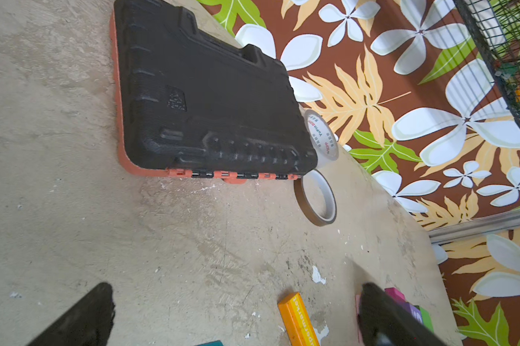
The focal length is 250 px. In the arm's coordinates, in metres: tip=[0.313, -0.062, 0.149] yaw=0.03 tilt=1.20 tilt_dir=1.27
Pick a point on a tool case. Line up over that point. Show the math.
Tool case: pixel (209, 91)
Where the gripper would land: (111, 325)
Gap right in the picture ≈ 0.029 m
Gap up in the picture ≈ 0.195 m
Picture right, in the arm's axes = (cos(yaw), sin(yaw)) = (cos(0.03), sin(0.03)) = (1.000, 0.030)
Picture up, in the arm's axes = (-sin(yaw), cos(yaw)) = (-0.030, 1.000)
Move = gap right * picture right + gap up * picture up = 0.029 * (1.000, 0.030) + 0.195 * (-0.030, 1.000) = (0.023, 0.196) m
Goal = tip + move = (0.313, -0.062) + (0.023, 0.196) = (0.336, 0.134) m
Distance to move = sqrt(0.023^2 + 0.196^2) = 0.197 m
Lined up before the move (within 0.02 m)? 0.197 >= 0.02, so no
